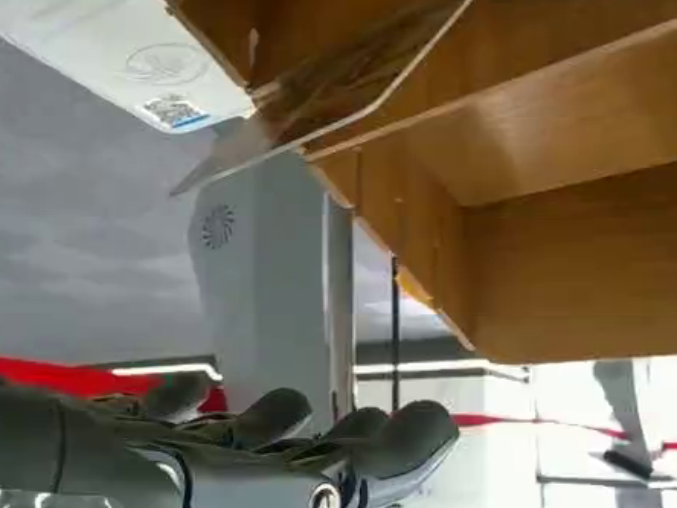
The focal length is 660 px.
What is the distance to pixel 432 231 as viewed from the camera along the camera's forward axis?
0.24m

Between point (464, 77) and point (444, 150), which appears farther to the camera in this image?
point (444, 150)

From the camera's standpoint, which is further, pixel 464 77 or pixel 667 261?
pixel 667 261

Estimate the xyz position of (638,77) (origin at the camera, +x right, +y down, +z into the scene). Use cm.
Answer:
(8.5, -5.1, 20.1)

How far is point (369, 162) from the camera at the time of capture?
0.22 metres

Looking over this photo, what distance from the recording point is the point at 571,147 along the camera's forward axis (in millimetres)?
230

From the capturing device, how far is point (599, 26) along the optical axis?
0.14 metres

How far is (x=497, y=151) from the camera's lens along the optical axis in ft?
0.77

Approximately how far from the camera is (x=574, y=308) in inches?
9.25

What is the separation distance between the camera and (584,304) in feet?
0.77

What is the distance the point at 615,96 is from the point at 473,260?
78mm

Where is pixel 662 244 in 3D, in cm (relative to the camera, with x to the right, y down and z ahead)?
(10.2, -0.3, 22.4)

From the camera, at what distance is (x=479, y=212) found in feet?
0.86

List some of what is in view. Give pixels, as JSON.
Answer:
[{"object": "card", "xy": [359, 67]}]

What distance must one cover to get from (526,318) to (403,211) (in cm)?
6.0

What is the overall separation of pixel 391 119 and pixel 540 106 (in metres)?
0.07

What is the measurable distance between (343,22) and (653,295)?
5.37 inches
